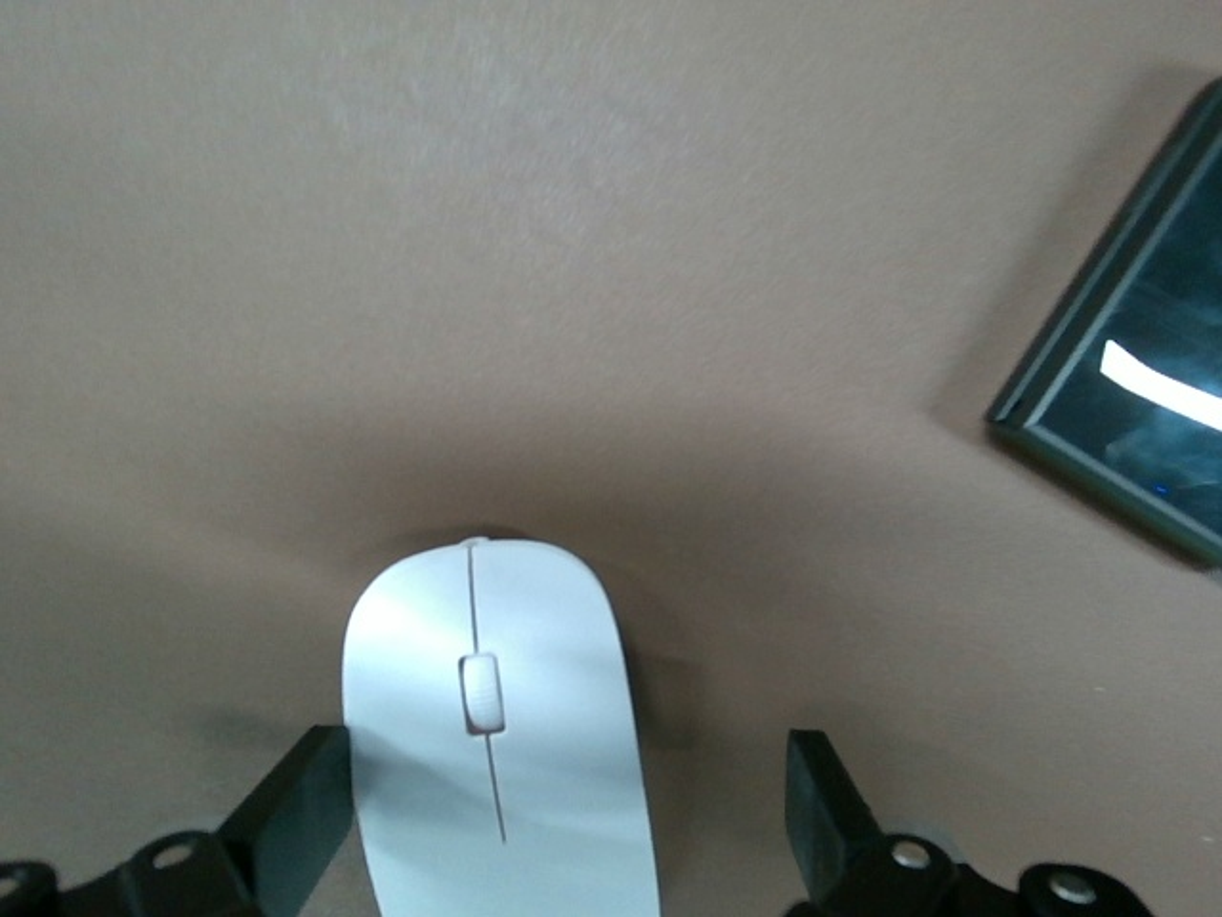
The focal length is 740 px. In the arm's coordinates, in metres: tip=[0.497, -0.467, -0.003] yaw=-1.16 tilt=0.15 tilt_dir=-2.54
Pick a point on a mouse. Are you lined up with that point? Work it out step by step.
Mouse: at (499, 782)
Spot straight below the gripper: (570, 746)
Offset right in the image ≈ -0.014 m
Offset up in the image ≈ 0.003 m
Image right, in the arm's axes = (cos(yaw), sin(yaw)) = (cos(-1.16), sin(-1.16)) = (0.399, -0.917)
Image up, in the arm's axes = (-sin(yaw), cos(yaw)) = (0.917, 0.399)
Move = offset right × image right + offset up × image up = -0.014 × (0.399, -0.917) + 0.003 × (0.917, 0.399) = (-0.003, 0.014) m
Goal = tip + move = (0.497, -0.467) + (-0.003, 0.014) = (0.494, -0.453) m
Length of the move = √((-0.003)² + 0.014²) = 0.014 m
Lined up (within 0.02 m)? 0.014 < 0.02, so yes
